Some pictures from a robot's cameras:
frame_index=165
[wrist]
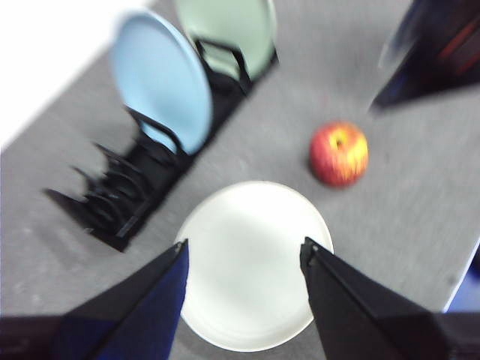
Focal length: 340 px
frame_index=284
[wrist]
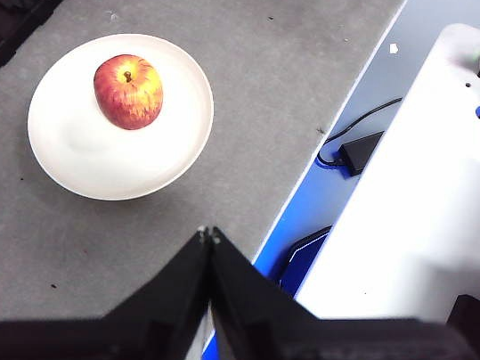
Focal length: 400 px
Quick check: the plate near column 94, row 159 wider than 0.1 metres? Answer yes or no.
Yes.
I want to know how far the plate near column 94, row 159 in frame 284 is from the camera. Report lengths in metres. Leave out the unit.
0.439
